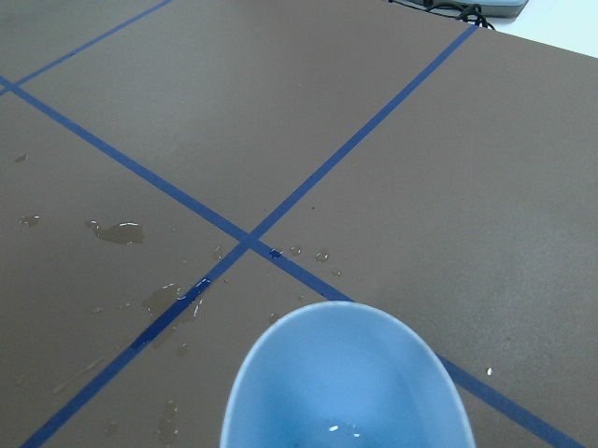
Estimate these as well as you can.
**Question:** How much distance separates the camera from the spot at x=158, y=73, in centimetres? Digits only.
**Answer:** 51.9

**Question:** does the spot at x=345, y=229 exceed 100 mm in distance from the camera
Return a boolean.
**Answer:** True

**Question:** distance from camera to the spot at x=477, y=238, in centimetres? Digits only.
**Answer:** 33.0

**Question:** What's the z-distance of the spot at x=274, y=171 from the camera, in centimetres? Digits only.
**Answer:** 39.3

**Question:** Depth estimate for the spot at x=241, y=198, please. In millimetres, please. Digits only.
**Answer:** 373

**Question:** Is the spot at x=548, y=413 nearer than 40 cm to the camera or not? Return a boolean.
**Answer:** True

